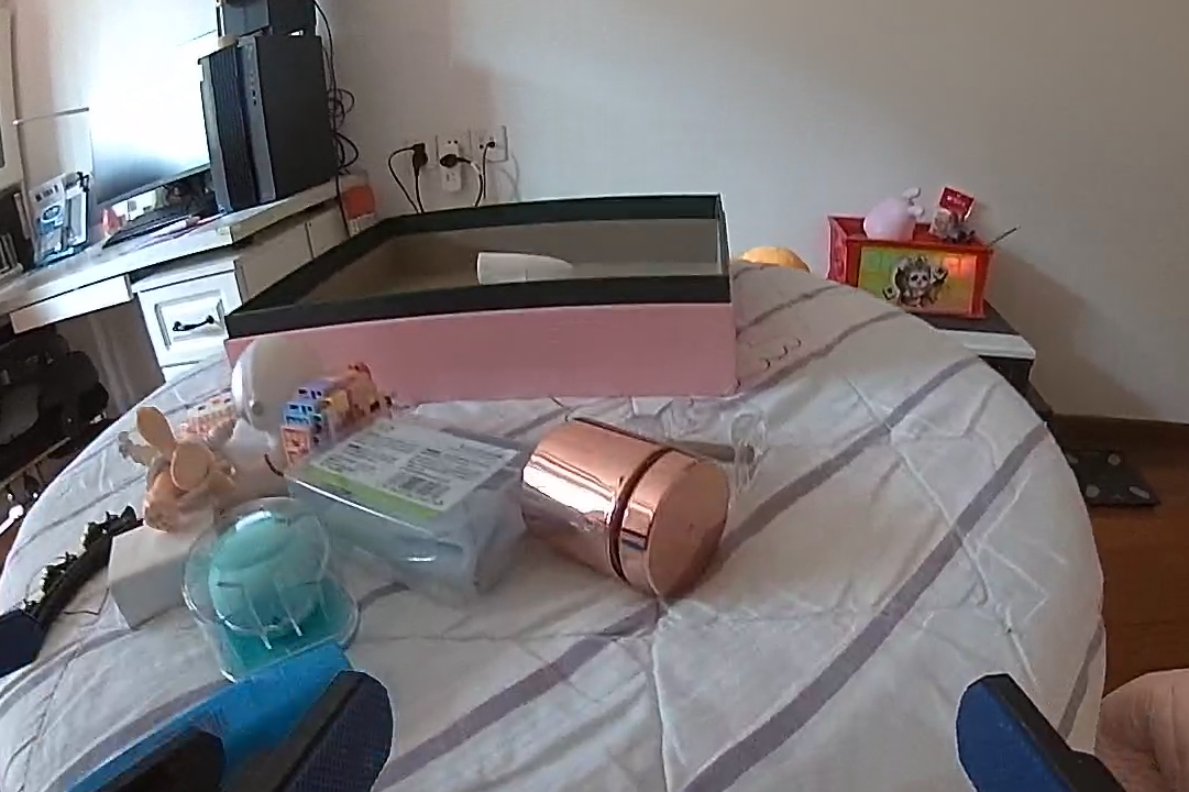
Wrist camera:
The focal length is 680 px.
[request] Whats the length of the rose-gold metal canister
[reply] 64mm
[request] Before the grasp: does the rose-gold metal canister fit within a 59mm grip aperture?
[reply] Yep
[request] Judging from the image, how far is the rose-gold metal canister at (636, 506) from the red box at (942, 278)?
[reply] 1292mm
